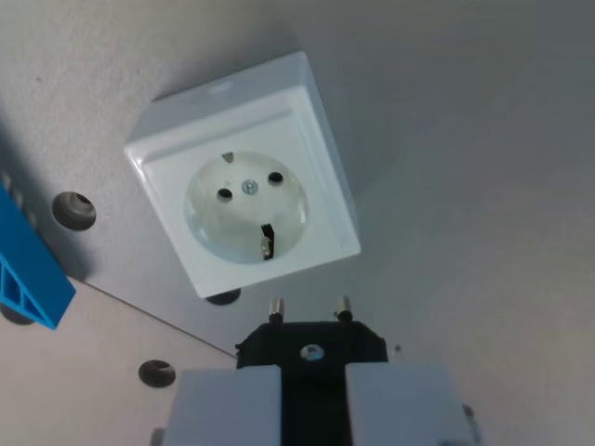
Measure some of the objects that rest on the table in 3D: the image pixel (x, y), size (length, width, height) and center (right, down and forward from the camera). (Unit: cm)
1. white power socket: [243, 174]; [6.0, 6.0, 5.0]; [-1.5, -1.9, 20.1] cm

